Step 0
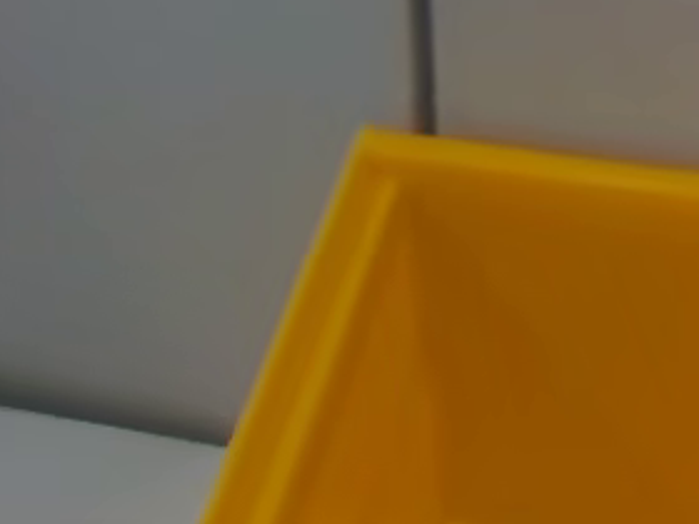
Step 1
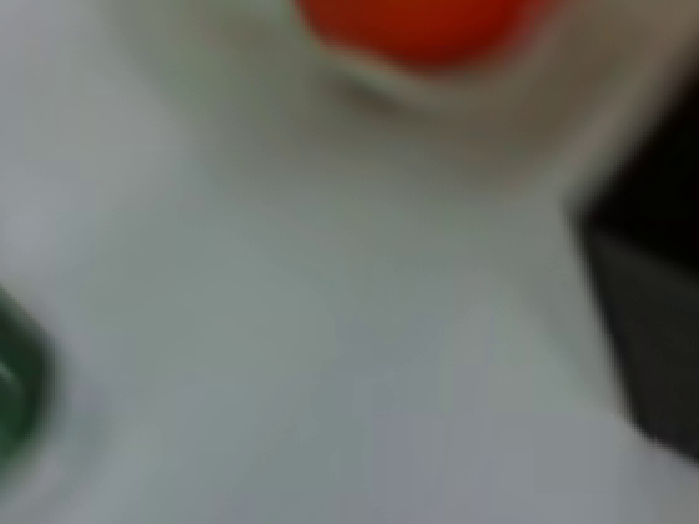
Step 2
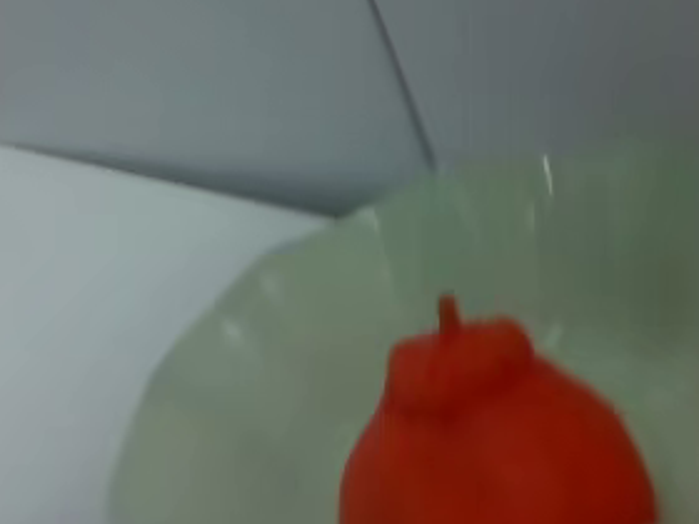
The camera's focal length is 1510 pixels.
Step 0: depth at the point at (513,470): 37 centimeters
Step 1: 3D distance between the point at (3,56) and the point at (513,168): 18 centimeters
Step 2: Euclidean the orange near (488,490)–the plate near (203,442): 12 centimeters
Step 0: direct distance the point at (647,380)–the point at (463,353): 4 centimeters
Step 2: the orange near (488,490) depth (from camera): 38 centimeters
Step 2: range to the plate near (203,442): 47 centimeters
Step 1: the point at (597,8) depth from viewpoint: 42 centimeters
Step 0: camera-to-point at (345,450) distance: 30 centimeters
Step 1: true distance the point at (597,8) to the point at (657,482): 14 centimeters
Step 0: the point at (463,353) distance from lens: 35 centimeters
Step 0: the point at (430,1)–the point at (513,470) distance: 12 centimeters
